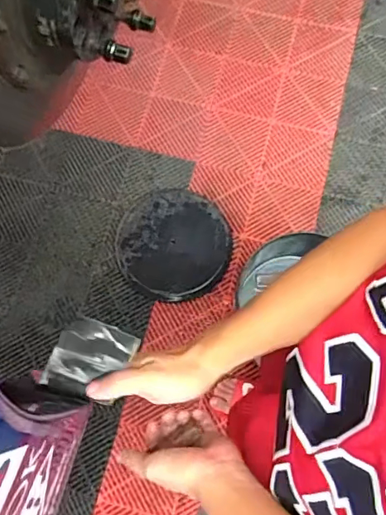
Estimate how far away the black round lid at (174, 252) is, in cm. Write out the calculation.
Endpoints: (115, 247), (233, 247)
Real size ~ 34.1 cm
Size in pixels = 233 - 115 = 118 px
Focal length ~ 500 px
Distance = focal length * real size / size in pixels = 500 * 34.1 / 118 = 144.5 cm
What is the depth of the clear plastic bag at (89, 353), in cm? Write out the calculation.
Endpoints: (107, 324), (70, 396)
Real size ~ 7.6 cm
Size in pixels = sqrt((107 - 70)**2 + (396 - 324)**2) = 81 px
Distance = focal length * real size / size in pixels = 500 * 7.6 / 81 = 46.9 cm
